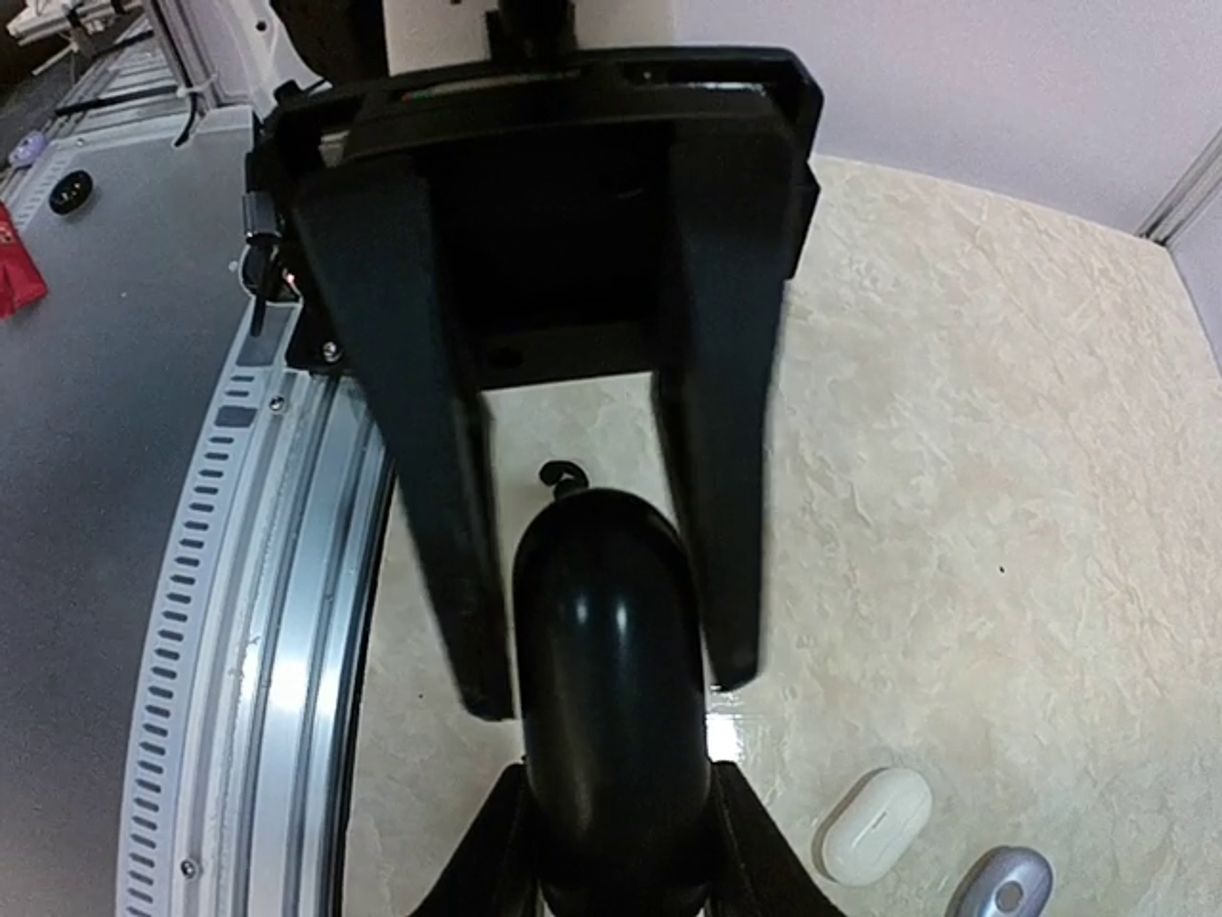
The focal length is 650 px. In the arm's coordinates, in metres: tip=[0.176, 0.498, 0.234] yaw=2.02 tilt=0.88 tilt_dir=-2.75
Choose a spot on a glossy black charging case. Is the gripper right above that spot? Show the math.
Glossy black charging case: pixel (602, 660)
Spot straight below the gripper: (621, 791)
Error right in the picture: about -0.004 m
Error up in the picture: about 0.017 m
Picture right, in the arm's axes = (cos(yaw), sin(yaw)) = (cos(2.02), sin(2.02)) = (-0.434, 0.901)
Picture up, in the arm's axes = (-sin(yaw), cos(yaw)) = (-0.901, -0.434)
Move = error right * picture right + error up * picture up = -0.004 * (-0.434, 0.901) + 0.017 * (-0.901, -0.434) = (-0.014, -0.011) m
New position = tip + move = (0.176, 0.498) + (-0.014, -0.011) = (0.162, 0.487) m
Length of the move = sqrt((-0.014)^2 + (-0.011)^2) = 0.018 m
Lined up (within 0.02 m)? 0.018 < 0.02, so yes
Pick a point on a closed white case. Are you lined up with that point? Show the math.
Closed white case: pixel (875, 826)
Spot straight below the gripper: (621, 791)
Error right in the picture: about 0.137 m
Error up in the picture: about -0.043 m
Picture right, in the arm's axes = (cos(yaw), sin(yaw)) = (cos(2.02), sin(2.02)) = (-0.434, 0.901)
Picture up, in the arm's axes = (-sin(yaw), cos(yaw)) = (-0.901, -0.434)
Move = error right * picture right + error up * picture up = 0.137 * (-0.434, 0.901) + (-0.043) * (-0.901, -0.434) = (-0.021, 0.142) m
New position = tip + move = (0.176, 0.498) + (-0.021, 0.142) = (0.155, 0.640) m
Length of the move = sqrt((-0.021)^2 + 0.142^2) = 0.144 m
Lined up (within 0.02 m)? 0.144 >= 0.02, so no
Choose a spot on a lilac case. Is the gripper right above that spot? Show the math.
Lilac case: pixel (1001, 883)
Spot straight below the gripper: (621, 791)
Error right in the picture: about 0.211 m
Error up in the picture: about -0.090 m
Picture right, in the arm's axes = (cos(yaw), sin(yaw)) = (cos(2.02), sin(2.02)) = (-0.434, 0.901)
Picture up, in the arm's axes = (-sin(yaw), cos(yaw)) = (-0.901, -0.434)
Move = error right * picture right + error up * picture up = 0.211 * (-0.434, 0.901) + (-0.090) * (-0.901, -0.434) = (-0.010, 0.229) m
New position = tip + move = (0.176, 0.498) + (-0.010, 0.229) = (0.166, 0.727) m
Length of the move = sqrt((-0.010)^2 + 0.229^2) = 0.229 m
Lined up (within 0.02 m)? 0.229 >= 0.02, so no
